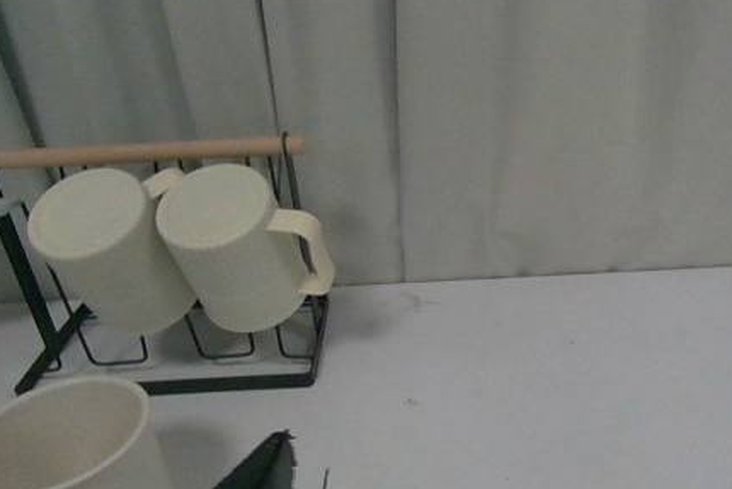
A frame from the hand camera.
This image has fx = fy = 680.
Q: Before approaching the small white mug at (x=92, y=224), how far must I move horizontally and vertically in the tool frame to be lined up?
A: left: 238 mm, then down: 110 mm
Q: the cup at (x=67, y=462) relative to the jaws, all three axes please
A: left: 241 mm, then down: 224 mm, then forward: 218 mm
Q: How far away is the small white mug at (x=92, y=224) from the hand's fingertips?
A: 406 mm
